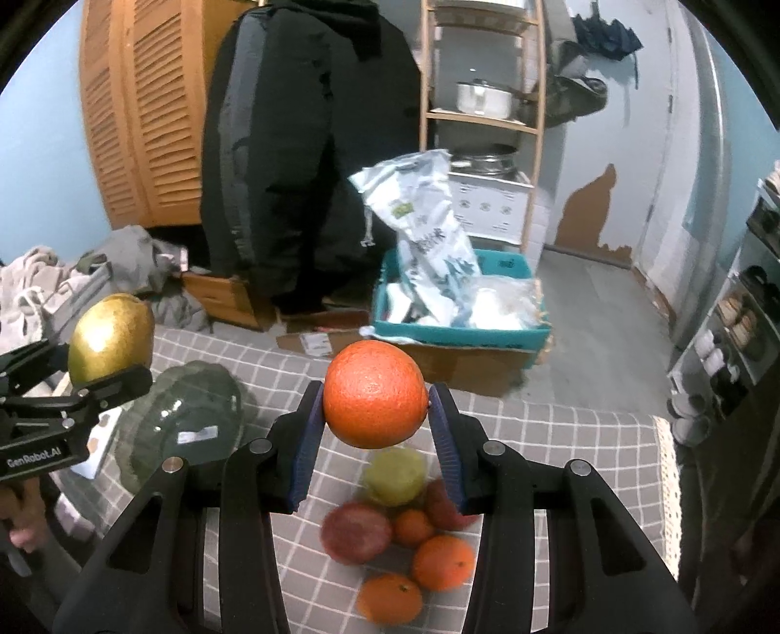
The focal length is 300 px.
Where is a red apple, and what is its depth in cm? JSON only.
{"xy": [353, 533], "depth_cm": 22.8}
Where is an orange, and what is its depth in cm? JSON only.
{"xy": [375, 397], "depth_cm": 9.9}
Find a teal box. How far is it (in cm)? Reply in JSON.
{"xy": [494, 263], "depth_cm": 71.5}
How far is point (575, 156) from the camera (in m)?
1.11
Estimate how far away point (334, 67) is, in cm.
45.5
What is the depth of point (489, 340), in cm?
54.1
